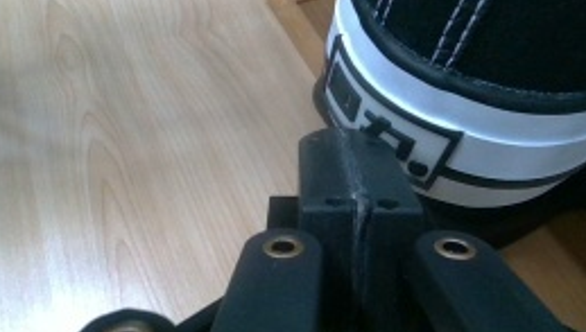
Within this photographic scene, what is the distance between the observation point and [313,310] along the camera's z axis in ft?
0.206

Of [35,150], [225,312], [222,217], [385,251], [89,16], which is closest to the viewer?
[225,312]

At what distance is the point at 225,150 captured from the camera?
14.14 inches

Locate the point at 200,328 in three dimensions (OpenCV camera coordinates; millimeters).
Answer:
(-13, 22, 67)

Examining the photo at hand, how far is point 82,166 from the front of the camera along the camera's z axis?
351 mm

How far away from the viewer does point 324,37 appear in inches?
16.34

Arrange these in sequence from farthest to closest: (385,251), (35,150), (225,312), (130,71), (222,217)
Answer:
(130,71) > (35,150) > (222,217) > (385,251) > (225,312)

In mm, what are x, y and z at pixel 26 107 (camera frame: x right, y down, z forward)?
(-209, -46, 381)

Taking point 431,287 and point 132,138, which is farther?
point 132,138

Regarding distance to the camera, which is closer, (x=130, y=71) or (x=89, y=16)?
(x=130, y=71)

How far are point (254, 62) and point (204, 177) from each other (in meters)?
0.118

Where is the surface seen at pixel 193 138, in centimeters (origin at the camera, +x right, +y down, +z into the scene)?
(-7.4, -2.0, 36.5)

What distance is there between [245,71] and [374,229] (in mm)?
337

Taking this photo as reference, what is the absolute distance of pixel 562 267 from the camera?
30.8 cm

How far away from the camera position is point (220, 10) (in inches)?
17.55

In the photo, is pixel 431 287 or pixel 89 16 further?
pixel 89 16

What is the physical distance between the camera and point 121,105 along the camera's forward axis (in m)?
0.383

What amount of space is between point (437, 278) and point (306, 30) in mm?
370

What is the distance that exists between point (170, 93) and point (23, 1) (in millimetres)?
194

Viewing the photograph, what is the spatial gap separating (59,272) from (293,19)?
26.9 centimetres

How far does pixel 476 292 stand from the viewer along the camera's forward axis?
6.5 centimetres

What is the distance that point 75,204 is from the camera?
33.5 cm

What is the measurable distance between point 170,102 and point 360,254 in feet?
1.066
